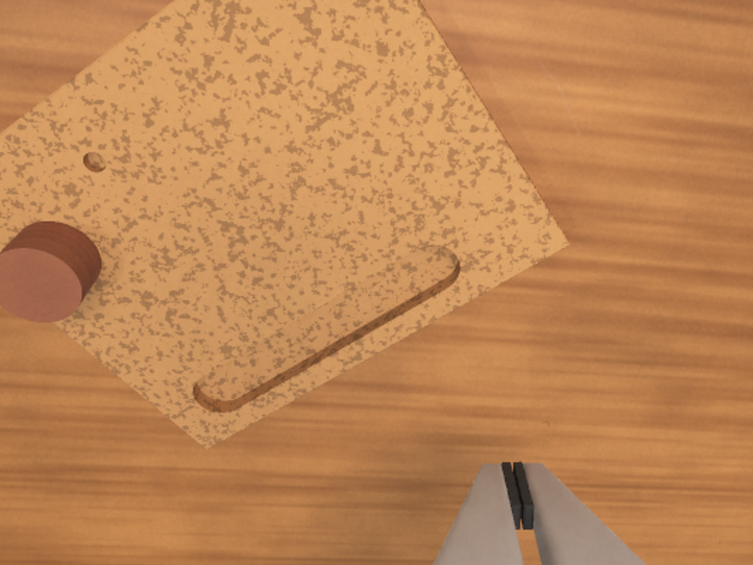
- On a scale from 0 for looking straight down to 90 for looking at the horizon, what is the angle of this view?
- 33 deg
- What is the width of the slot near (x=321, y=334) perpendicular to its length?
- 16mm
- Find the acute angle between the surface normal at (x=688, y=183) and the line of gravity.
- 0 deg
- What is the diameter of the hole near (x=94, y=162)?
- 5mm
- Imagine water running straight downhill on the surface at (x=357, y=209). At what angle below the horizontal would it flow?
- 0 deg
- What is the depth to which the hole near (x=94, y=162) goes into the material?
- 3mm
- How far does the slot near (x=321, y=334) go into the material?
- 5mm
